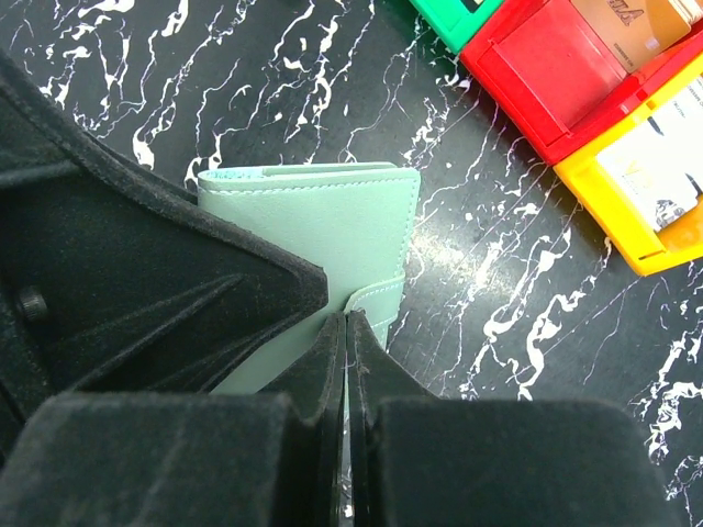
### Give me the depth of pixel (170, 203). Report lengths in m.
0.087 m

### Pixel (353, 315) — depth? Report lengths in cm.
14.3 cm

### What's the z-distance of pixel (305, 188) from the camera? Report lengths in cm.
12.2 cm

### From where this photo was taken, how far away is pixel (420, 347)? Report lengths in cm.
38.1 cm

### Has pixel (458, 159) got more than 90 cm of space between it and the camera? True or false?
False

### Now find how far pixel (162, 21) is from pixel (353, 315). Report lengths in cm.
36.7 cm

